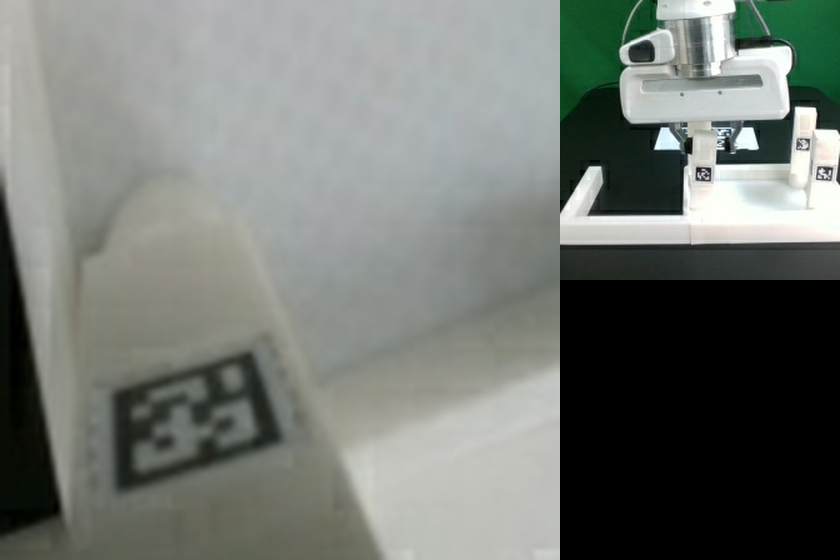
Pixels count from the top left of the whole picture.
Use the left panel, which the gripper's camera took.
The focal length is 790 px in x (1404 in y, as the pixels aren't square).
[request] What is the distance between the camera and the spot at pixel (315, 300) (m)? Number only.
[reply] 0.186
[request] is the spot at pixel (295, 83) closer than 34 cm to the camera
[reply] Yes
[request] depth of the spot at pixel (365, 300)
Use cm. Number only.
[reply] 18.8
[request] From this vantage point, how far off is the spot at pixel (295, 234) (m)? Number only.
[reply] 0.183
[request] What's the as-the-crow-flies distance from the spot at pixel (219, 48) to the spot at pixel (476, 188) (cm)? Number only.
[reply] 6.2
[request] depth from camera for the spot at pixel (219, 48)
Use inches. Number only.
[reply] 6.9
